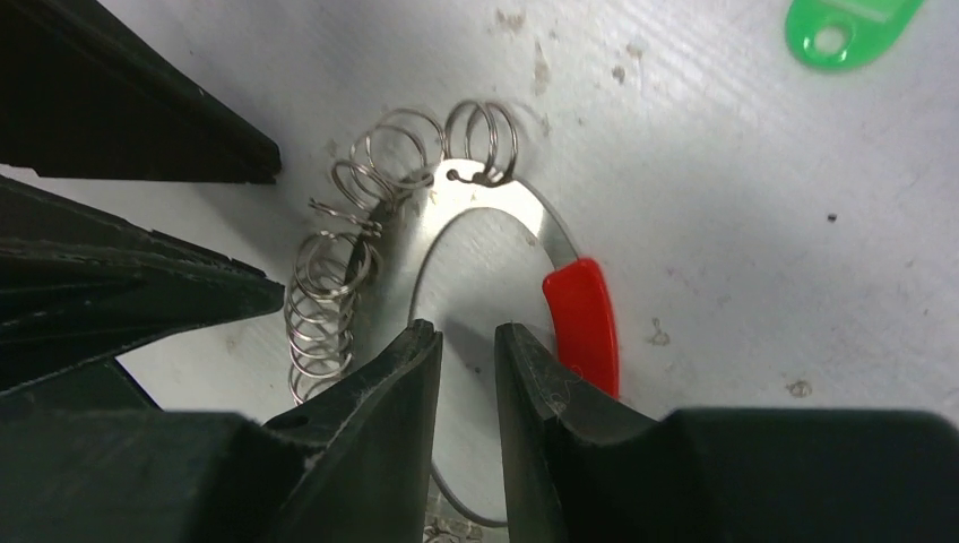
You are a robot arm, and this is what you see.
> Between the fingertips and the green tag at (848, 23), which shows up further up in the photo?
The green tag at (848, 23) is further up in the photo.
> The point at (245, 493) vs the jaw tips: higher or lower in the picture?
The point at (245, 493) is lower in the picture.
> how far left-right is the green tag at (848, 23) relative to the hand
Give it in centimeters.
Around 8.4 cm right.
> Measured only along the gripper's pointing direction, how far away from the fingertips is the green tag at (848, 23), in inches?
About 1.1 in, forward only.
